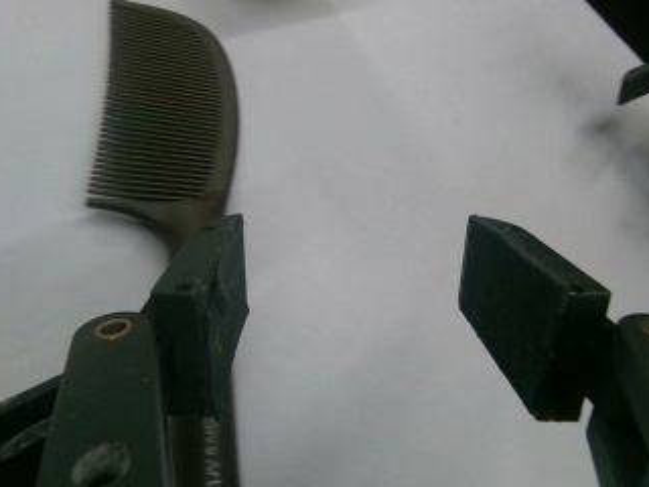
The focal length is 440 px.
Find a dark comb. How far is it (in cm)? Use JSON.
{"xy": [169, 122], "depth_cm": 17.3}
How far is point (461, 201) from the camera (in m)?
0.240
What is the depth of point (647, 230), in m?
0.327
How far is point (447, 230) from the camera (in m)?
0.225
